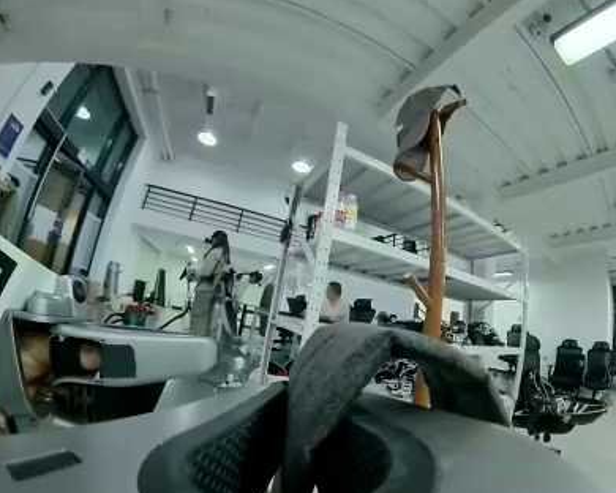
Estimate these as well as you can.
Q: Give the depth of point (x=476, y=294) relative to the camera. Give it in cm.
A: 165.0
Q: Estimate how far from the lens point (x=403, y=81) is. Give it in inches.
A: 63.4
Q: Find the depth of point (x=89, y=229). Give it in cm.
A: 396.2
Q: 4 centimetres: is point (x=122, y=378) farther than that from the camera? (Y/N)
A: Y
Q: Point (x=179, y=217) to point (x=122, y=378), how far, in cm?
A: 624.8
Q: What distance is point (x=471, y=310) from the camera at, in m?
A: 2.107
